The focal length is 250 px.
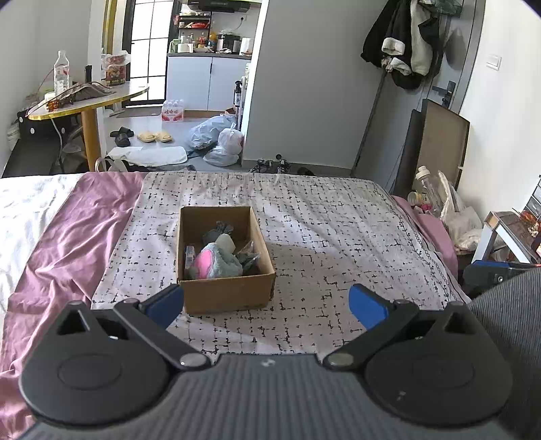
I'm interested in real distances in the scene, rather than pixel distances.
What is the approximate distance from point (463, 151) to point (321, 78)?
1047 millimetres

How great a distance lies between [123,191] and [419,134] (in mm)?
1146

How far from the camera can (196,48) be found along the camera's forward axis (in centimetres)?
225.1

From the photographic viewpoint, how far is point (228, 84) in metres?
2.481

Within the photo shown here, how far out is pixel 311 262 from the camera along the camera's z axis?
58.0 cm

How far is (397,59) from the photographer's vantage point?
106.6 cm

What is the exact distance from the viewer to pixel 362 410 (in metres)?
0.041

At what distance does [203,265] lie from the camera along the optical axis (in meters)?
0.406

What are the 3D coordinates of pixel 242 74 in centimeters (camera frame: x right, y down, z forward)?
(-27.2, -167.9, 243.0)

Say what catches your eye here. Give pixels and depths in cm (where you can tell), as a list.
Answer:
- bed (338, 237): 68.1 cm
- cardboard box (225, 291): 39.3 cm
- purple cover (74, 230): 53.3 cm
- white black-patterned sheet (338, 217): 75.5 cm
- grey sleeve (507, 322)

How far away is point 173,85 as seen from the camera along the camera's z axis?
2.366 meters

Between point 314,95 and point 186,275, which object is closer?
point 186,275

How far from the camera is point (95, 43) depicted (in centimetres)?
108.2

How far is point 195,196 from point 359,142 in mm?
1621

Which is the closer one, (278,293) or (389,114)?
(278,293)

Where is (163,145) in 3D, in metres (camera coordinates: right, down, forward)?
(-0.909, -0.704, 1.990)

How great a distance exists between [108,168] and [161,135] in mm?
1142

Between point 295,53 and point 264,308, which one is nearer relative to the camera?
point 264,308
